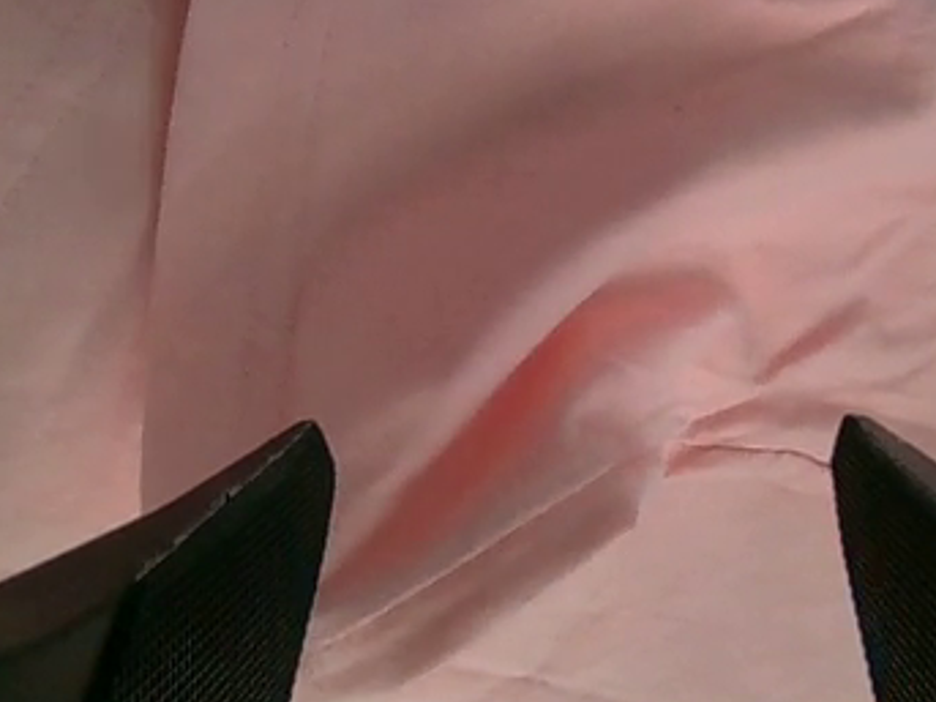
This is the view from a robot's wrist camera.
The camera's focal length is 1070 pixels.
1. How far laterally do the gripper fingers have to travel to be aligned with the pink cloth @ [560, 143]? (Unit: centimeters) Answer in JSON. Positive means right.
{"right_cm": -0.4}
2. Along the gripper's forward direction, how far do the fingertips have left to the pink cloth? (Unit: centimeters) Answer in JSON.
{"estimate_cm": 7.5}
